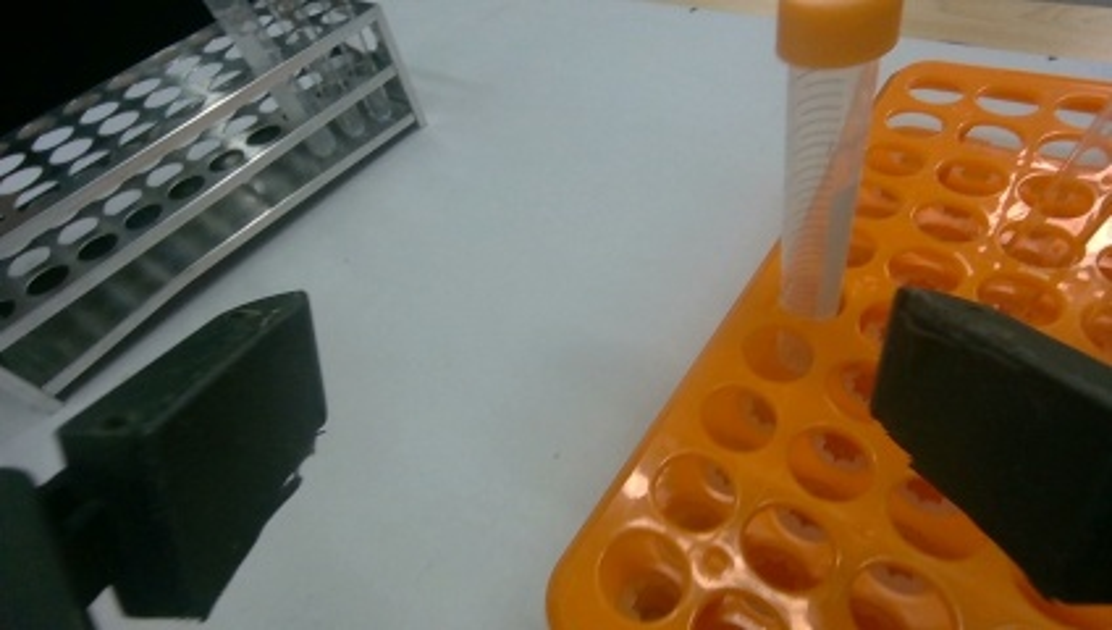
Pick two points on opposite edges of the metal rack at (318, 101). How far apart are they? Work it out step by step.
Physical size ≈ 11.1 cm
Opposite edges: (103, 84), (231, 251)
Apparent size = √((231 - 103)² + (251 - 84)²) = 210 px
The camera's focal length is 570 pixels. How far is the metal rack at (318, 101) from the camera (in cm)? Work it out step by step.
Distance from the camera = focal length · physical size / apparent size = 570 · 11.1 / 210 = 30.1 cm
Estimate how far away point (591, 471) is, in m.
0.19
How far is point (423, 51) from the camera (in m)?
0.42
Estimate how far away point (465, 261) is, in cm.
26.8
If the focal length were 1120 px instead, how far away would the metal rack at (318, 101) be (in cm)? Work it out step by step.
Distance from the camera = focal length · physical size / apparent size = 1120 · 11.1 / 210 = 59.2 cm
